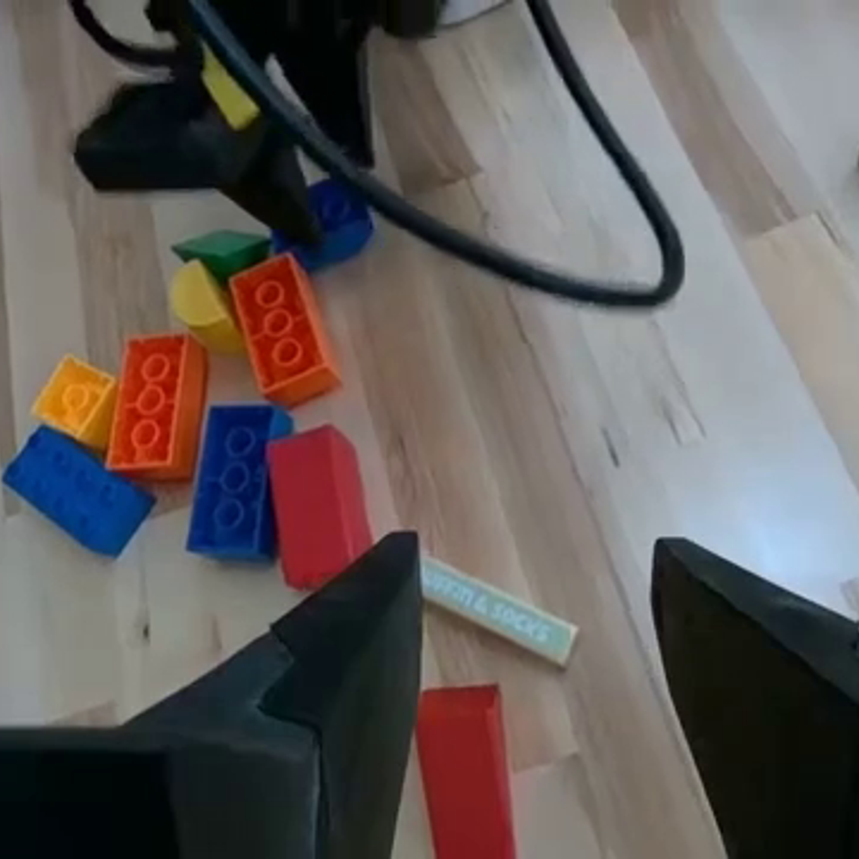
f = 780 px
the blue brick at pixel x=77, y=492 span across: 3 cm
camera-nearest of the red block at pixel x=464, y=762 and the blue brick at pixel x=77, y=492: the red block
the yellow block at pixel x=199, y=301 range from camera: 35 cm
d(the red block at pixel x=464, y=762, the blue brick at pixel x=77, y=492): 20 cm
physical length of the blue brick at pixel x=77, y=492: 7 cm
